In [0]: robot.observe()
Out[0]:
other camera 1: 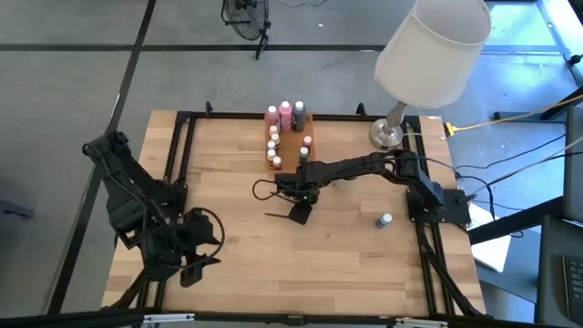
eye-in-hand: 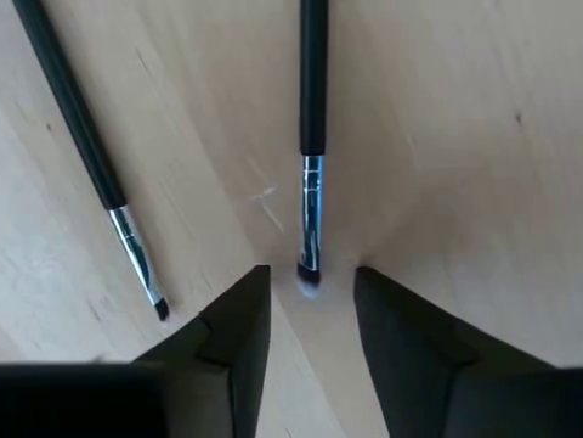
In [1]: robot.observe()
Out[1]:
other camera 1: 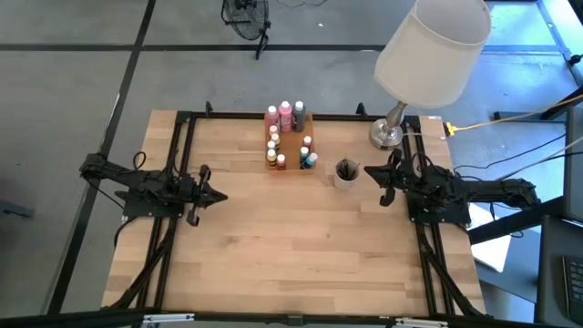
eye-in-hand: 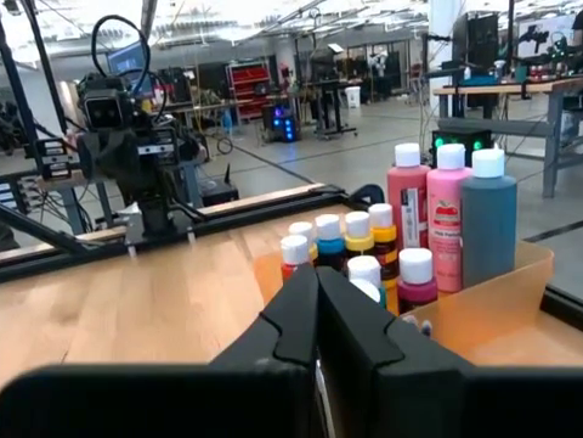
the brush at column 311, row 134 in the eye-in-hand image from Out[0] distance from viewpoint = 85 mm
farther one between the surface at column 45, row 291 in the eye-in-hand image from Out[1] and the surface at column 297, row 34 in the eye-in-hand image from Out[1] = the surface at column 297, row 34 in the eye-in-hand image from Out[1]
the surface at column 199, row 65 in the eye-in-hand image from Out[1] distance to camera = 4725 mm
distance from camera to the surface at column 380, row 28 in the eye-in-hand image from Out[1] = 4997 mm
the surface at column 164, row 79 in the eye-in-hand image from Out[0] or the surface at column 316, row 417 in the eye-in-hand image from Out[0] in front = the surface at column 164, row 79 in the eye-in-hand image from Out[0]
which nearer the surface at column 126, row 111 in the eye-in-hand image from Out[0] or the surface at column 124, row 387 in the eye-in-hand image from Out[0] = the surface at column 124, row 387 in the eye-in-hand image from Out[0]
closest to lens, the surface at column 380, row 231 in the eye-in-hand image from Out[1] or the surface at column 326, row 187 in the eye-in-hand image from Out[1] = the surface at column 380, row 231 in the eye-in-hand image from Out[1]
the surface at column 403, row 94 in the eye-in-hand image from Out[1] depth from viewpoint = 5137 mm
